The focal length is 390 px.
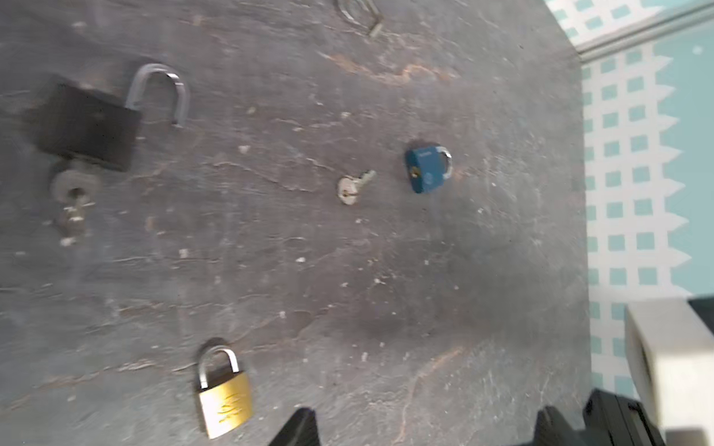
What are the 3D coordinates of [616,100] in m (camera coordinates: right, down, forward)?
(0.538, -0.238, 0.712)

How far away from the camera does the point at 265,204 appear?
261 millimetres

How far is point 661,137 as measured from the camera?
63.4 cm

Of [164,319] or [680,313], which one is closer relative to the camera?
[680,313]

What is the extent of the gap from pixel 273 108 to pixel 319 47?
0.07 meters

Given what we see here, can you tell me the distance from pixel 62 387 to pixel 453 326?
0.29 m

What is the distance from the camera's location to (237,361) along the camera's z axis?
24.3cm

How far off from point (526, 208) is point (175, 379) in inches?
17.63

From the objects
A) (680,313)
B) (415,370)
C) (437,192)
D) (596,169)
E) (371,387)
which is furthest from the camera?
(596,169)

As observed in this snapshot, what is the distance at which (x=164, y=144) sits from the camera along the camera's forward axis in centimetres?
22.7

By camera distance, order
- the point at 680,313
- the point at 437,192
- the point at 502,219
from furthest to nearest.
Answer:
the point at 502,219
the point at 437,192
the point at 680,313

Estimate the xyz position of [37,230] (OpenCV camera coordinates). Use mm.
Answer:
(-135, 3, 194)

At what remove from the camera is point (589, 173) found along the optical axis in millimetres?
728

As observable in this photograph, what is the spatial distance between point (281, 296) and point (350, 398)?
0.09 metres

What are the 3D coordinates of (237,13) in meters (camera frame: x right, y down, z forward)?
(-0.073, -0.126, 0.259)

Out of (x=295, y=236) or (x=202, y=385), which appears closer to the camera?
(x=202, y=385)

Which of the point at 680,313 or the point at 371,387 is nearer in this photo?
the point at 680,313

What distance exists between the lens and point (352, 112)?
1.034ft

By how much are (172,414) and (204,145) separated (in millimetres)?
136

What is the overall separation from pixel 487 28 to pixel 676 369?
1.552ft

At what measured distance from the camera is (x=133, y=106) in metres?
0.22

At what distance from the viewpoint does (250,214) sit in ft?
0.83

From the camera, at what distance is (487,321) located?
0.42 metres
